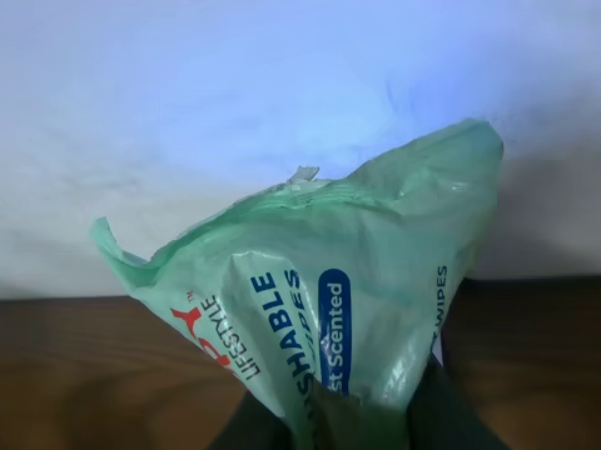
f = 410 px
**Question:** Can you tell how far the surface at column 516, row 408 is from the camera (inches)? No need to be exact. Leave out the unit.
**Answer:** 9

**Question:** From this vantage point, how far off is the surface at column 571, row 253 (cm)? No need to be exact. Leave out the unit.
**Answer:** 22

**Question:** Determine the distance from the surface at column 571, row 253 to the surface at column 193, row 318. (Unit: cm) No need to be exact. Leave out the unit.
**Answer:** 23

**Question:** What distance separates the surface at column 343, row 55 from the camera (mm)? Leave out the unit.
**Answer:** 150

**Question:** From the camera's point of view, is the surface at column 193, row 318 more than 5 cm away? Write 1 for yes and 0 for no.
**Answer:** 1

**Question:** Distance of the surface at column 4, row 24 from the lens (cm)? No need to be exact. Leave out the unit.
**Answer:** 18

